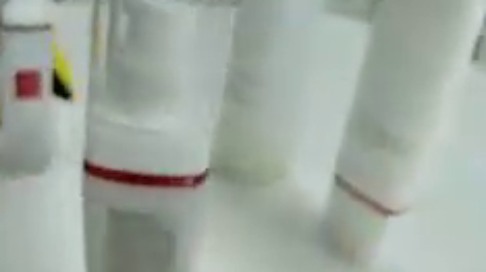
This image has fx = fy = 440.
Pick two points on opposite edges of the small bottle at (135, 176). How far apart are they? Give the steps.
Real size ≈ 2.7 cm
Edge pixels: (83, 173), (203, 181)
Size in pixels = √((203 - 83)² + (181 - 173)²) = 120 px
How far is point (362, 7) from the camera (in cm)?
266.7
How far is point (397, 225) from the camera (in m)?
0.240
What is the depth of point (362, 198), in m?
0.197
